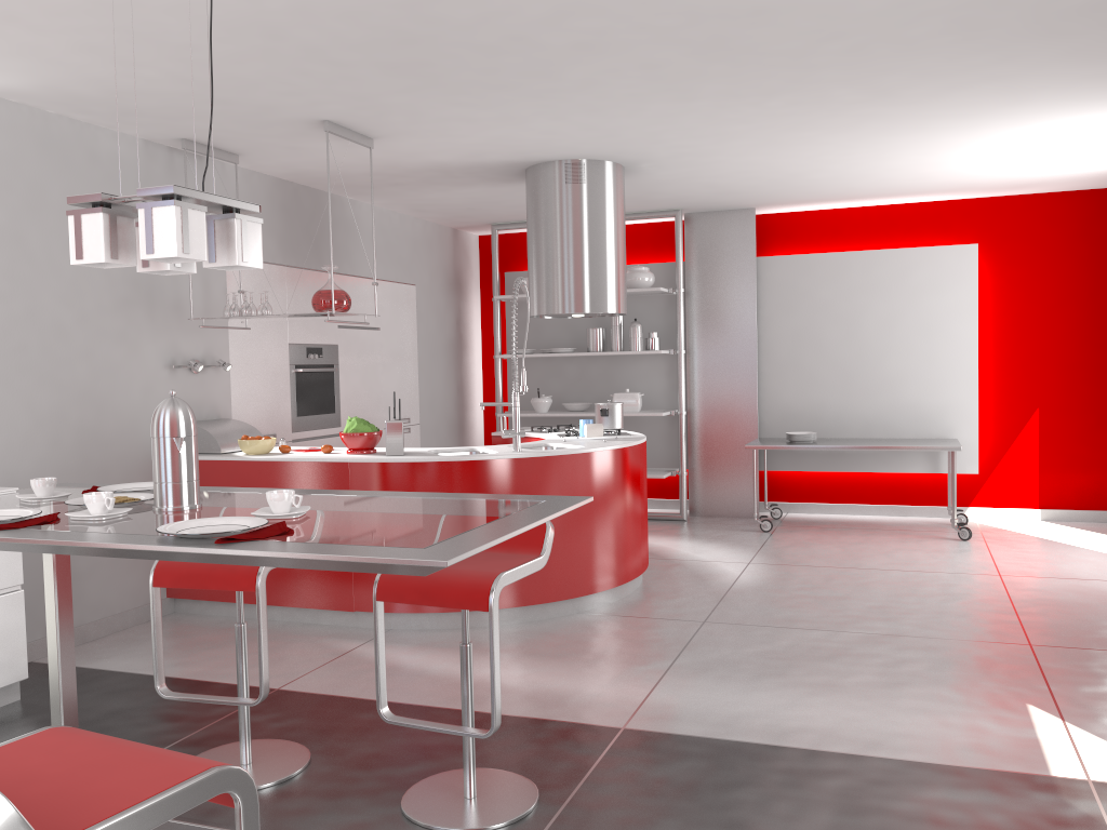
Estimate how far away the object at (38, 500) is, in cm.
253.7
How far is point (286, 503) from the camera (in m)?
2.115
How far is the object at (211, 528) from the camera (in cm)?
194.9
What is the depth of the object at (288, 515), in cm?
214.7
